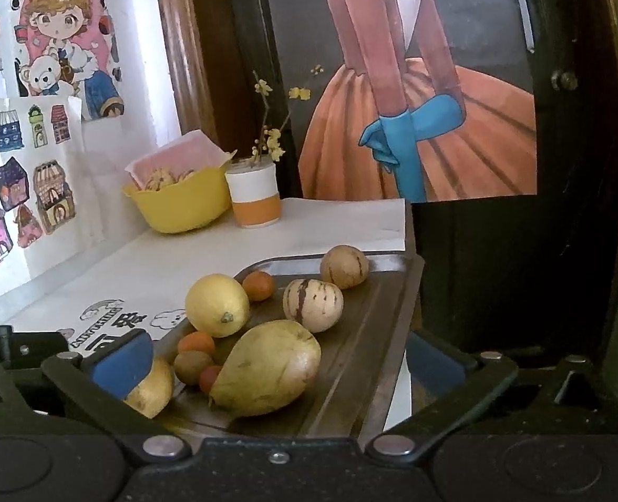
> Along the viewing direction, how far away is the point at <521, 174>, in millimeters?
829 mm
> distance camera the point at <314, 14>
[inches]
31.1 in
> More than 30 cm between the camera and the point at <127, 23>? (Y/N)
Y
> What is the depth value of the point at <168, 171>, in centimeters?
59.8 cm
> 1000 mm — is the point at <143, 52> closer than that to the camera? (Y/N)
Y
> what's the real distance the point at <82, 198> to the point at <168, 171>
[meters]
0.150 m
